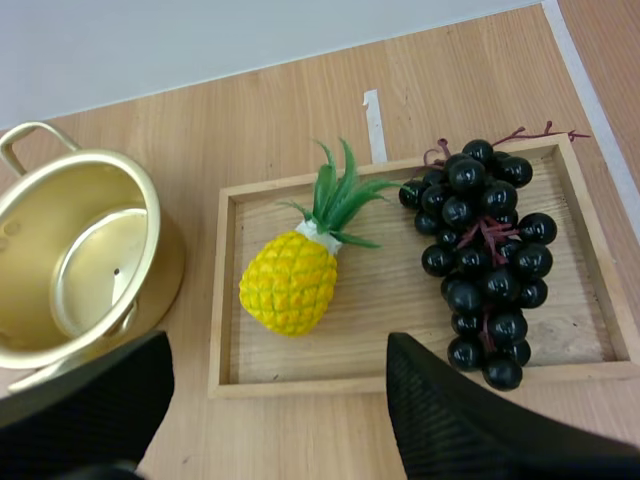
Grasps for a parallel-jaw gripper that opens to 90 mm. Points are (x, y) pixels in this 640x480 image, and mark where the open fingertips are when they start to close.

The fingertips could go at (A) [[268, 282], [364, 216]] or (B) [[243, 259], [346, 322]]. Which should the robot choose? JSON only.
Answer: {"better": "B", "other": "too_narrow"}

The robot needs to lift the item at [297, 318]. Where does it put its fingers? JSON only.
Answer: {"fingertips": [[283, 228], [358, 274]]}

